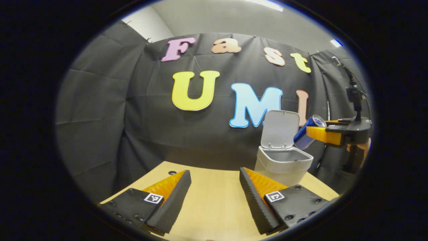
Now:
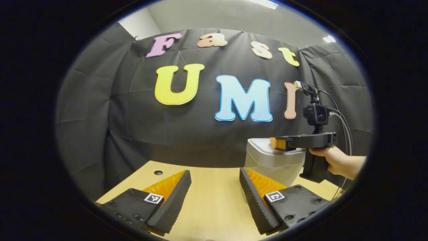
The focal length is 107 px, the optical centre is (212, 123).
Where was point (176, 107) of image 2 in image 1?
[193, 112]
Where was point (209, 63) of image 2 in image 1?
[224, 70]
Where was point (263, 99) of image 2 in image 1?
[275, 107]
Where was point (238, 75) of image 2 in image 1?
[252, 83]
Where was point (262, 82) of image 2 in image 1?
[275, 90]
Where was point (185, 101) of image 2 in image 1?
[202, 108]
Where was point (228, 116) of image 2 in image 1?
[242, 123]
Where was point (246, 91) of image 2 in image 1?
[259, 100]
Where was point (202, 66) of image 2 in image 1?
[218, 73]
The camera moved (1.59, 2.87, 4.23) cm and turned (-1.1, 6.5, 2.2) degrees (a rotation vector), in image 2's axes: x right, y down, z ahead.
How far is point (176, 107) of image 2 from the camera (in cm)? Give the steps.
Same point in image 1: (193, 112)
Lens distortion: small
With the camera's turn undone = (193, 112) rotated by (1.1, -6.5, -2.2) degrees = (180, 111)
Shift in x = 180 − 176 = 4 px, too small to triangulate
Estimated depth ≈ 66.1 cm
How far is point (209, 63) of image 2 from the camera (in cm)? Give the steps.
Same point in image 1: (224, 70)
Lens distortion: too large to triangulate
Estimated depth ≈ 67.7 cm
